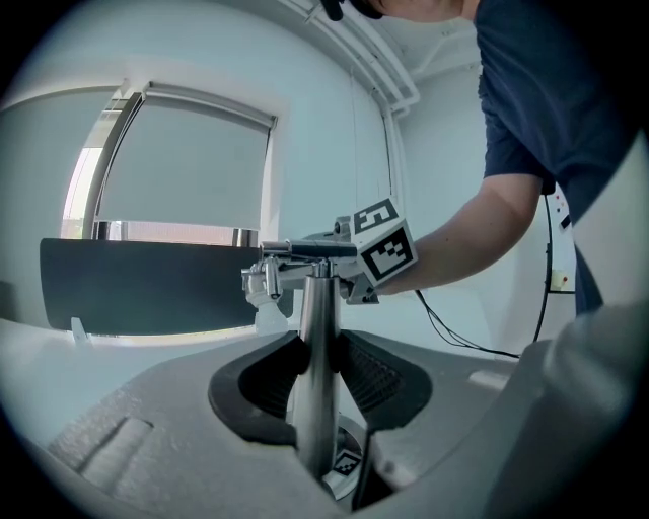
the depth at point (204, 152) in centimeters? 48.8
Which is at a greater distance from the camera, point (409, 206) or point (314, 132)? point (409, 206)
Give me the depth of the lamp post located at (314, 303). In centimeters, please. 9.3
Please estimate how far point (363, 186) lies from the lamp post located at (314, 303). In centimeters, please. 106.8
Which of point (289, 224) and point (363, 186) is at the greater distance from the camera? point (363, 186)
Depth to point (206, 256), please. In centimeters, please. 33.7
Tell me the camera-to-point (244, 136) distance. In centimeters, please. 59.9
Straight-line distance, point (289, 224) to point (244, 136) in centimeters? 53.5
